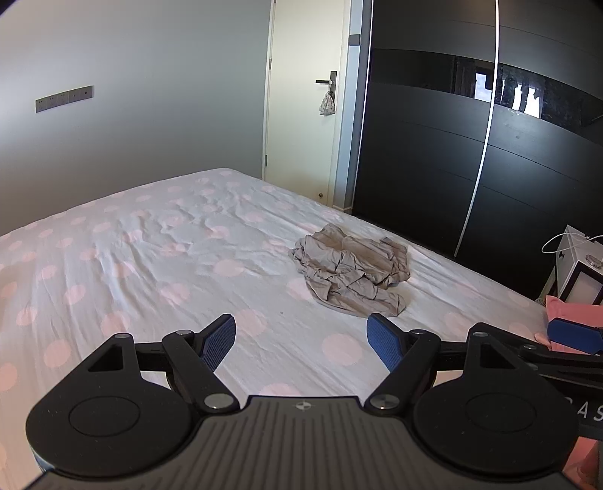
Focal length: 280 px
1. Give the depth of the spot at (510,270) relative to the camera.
1327 mm
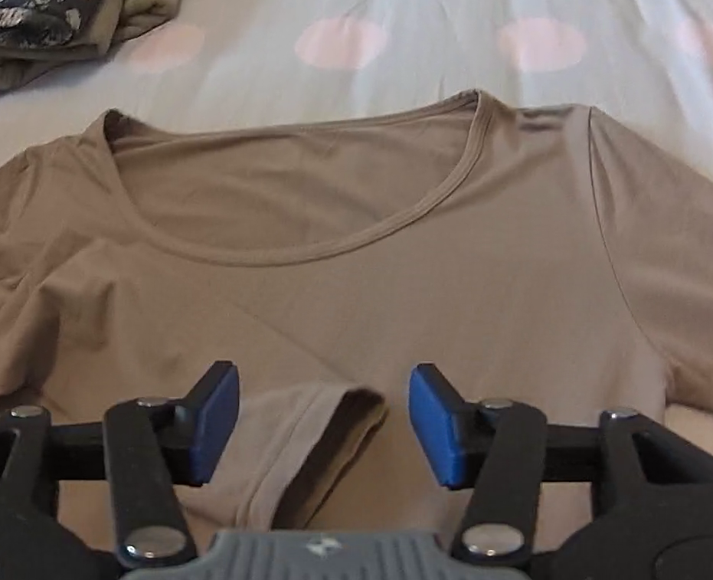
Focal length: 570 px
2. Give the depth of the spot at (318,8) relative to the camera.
439 mm
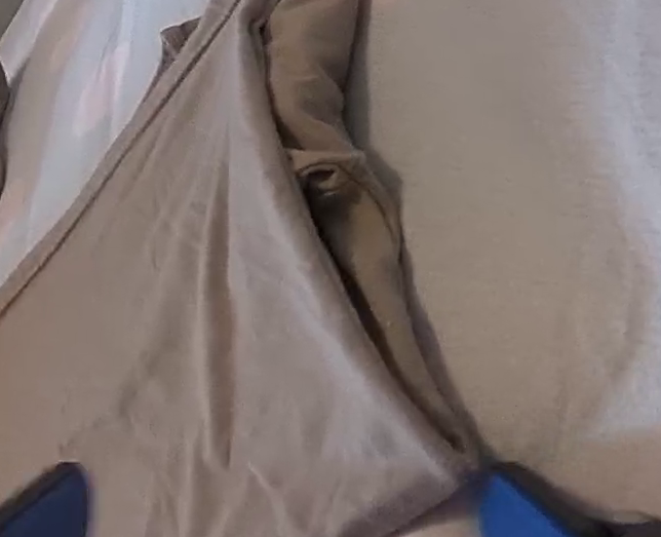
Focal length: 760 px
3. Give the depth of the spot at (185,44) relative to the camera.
359 mm
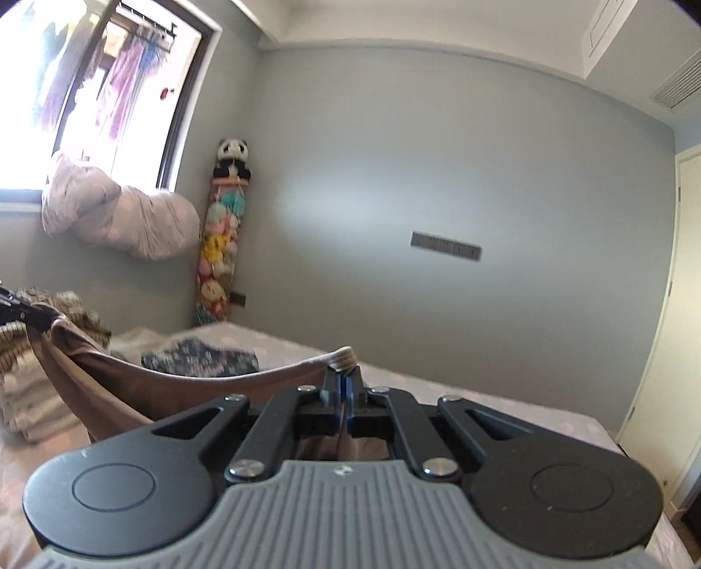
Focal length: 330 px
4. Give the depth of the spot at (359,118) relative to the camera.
2006 mm
